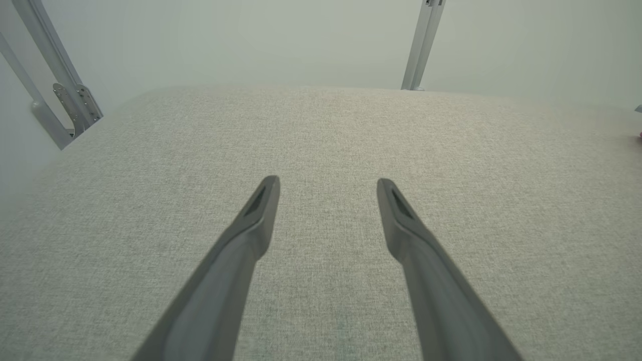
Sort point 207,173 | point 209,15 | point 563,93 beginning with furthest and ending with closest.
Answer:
point 563,93 > point 209,15 > point 207,173

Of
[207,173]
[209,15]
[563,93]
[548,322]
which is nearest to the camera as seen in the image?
[548,322]

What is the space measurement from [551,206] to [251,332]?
279mm

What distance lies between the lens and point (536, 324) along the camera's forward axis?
0.16m

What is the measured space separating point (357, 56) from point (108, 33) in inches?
25.06

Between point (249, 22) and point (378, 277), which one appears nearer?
point (378, 277)

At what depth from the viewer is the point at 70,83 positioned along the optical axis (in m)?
0.64

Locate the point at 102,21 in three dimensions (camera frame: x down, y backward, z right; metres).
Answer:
(-0.370, -0.562, -0.531)

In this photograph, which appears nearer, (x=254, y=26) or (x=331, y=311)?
(x=331, y=311)

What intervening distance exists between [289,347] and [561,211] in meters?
0.26

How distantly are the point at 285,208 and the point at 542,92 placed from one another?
968 millimetres

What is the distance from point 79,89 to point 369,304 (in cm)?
92.7

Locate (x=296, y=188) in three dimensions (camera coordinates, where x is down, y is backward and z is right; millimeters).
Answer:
(14, -227, -22)

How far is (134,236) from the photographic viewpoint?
0.19 metres

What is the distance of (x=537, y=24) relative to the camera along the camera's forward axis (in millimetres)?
628

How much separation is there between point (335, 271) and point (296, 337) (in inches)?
1.92

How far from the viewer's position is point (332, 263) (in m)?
0.18

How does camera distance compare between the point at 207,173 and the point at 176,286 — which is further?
the point at 207,173

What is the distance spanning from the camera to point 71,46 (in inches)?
23.23

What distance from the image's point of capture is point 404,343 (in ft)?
0.49

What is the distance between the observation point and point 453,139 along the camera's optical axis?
0.966ft

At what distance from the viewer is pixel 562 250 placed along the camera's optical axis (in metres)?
0.19

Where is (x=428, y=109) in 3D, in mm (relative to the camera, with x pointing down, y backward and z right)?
(-95, -358, 159)
